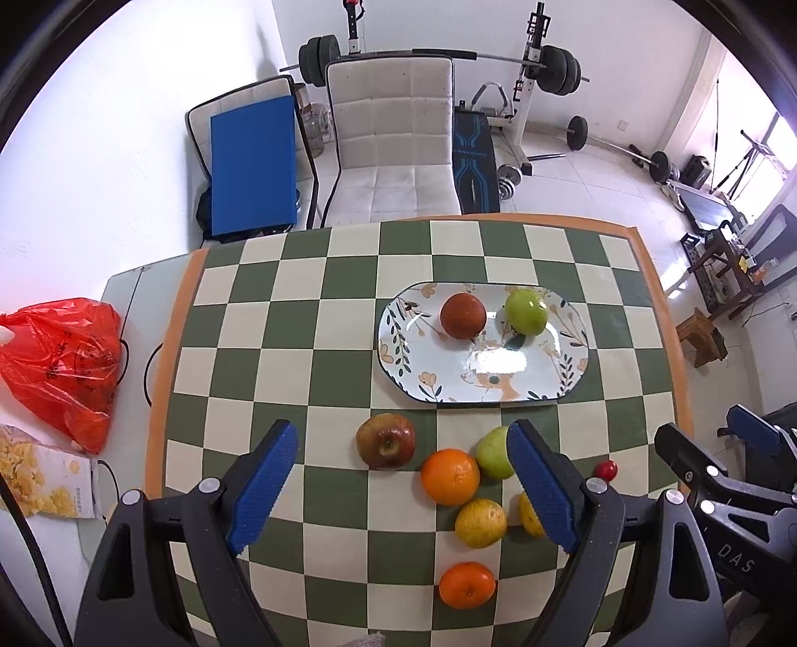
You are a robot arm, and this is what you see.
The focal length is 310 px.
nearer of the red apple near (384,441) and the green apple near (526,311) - The red apple.
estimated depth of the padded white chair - 36 inches.
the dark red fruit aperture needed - 2 inches.
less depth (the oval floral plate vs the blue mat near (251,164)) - The oval floral plate.
